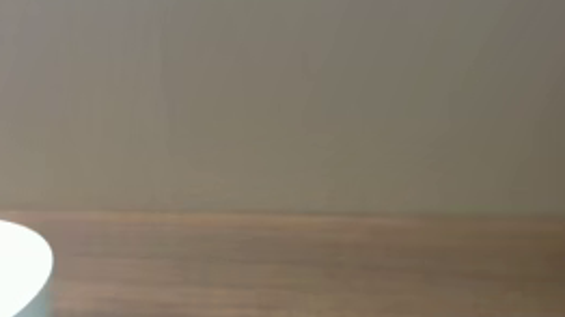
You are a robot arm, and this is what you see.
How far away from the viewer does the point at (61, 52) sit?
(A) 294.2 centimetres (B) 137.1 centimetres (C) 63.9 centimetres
(C) 63.9 centimetres
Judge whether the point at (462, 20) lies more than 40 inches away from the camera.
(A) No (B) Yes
(A) No
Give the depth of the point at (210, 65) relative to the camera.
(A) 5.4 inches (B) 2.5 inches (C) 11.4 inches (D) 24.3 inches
(D) 24.3 inches
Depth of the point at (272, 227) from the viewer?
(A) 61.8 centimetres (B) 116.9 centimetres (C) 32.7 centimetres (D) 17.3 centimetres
(A) 61.8 centimetres
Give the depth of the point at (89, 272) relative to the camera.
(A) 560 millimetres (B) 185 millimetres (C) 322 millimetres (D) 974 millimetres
(A) 560 millimetres
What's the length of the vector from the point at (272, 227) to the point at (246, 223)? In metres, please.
0.027 metres
